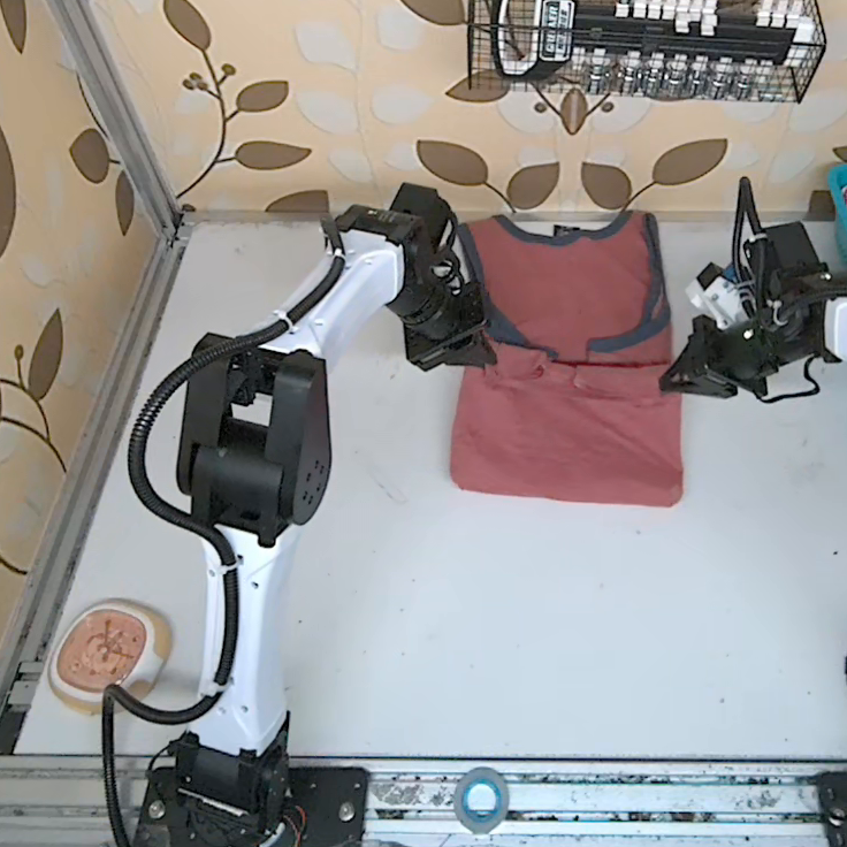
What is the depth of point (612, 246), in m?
1.20
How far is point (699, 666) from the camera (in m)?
0.84
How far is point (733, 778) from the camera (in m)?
0.79
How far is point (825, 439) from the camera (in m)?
1.00
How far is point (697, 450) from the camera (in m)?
0.99
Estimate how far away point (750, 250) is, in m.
0.84
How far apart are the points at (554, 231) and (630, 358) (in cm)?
24.5
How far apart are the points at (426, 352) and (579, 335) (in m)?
0.26
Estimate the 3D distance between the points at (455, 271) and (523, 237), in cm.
31.8
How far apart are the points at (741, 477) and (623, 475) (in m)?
0.14
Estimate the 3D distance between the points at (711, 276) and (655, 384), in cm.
13.6
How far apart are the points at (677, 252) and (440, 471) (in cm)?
46.9
